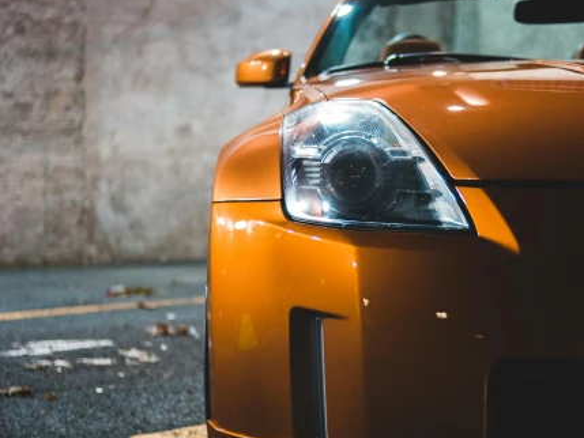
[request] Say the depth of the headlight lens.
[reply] 2.86 metres.
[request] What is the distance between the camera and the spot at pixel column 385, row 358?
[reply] 2.72 metres.
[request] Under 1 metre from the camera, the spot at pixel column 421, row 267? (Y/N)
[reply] N.
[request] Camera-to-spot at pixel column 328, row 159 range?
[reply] 2.90 metres.
